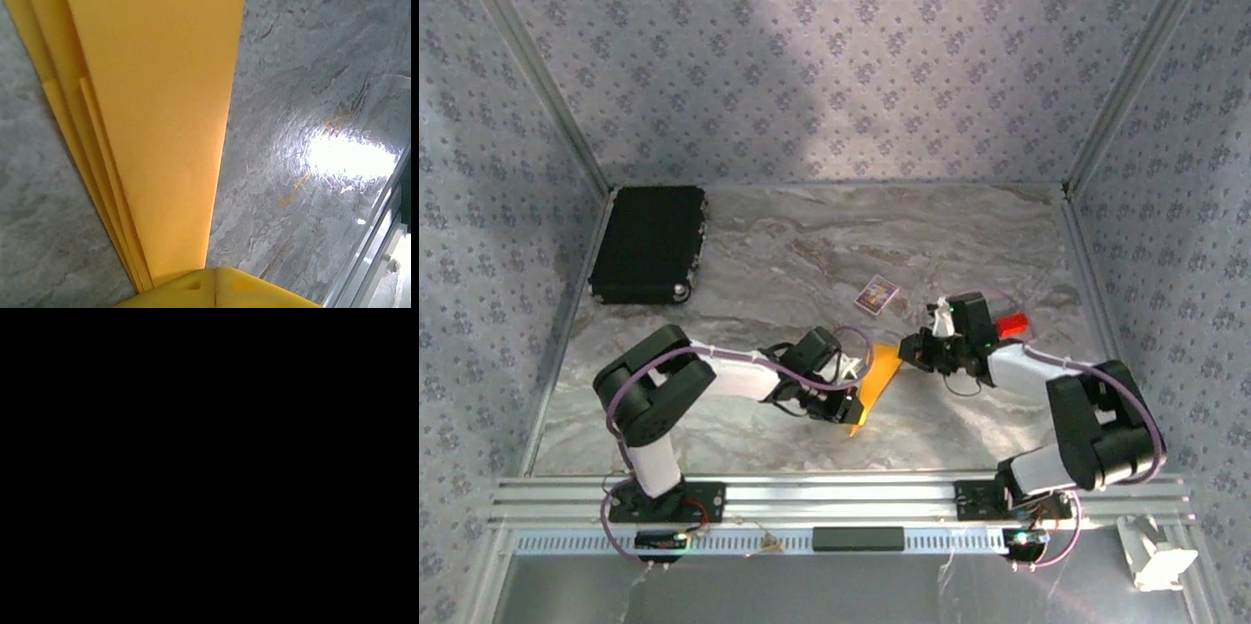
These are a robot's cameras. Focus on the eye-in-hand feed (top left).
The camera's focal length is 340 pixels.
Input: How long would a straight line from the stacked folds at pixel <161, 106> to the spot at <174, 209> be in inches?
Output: 0.9 inches.
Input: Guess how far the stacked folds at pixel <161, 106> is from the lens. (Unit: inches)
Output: 2.6 inches.
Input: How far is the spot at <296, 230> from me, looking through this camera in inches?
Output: 5.1 inches.
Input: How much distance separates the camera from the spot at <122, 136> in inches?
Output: 2.4 inches.
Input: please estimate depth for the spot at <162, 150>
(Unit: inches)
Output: 2.7 inches.
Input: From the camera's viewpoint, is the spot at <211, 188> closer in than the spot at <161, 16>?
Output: Nope.
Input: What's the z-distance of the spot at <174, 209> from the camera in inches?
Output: 3.0 inches.
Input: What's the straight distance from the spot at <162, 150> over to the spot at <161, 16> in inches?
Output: 1.0 inches.
